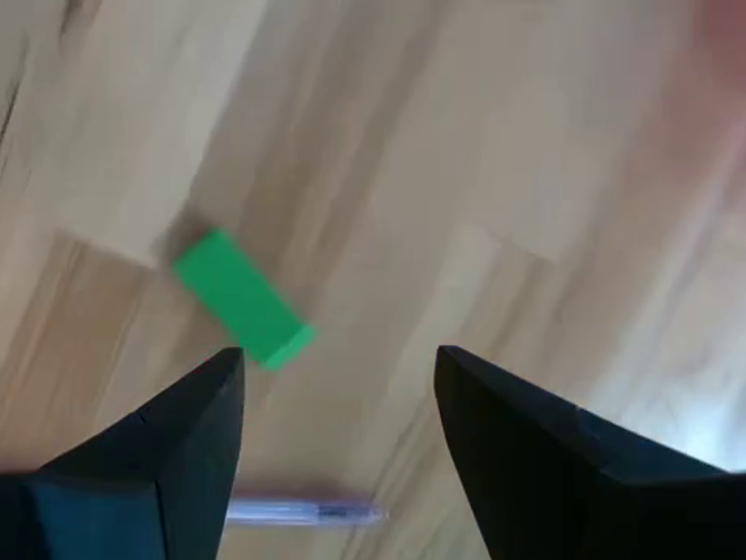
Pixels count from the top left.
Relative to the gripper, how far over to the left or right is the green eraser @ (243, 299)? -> 29 millimetres left
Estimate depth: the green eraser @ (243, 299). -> 165 millimetres
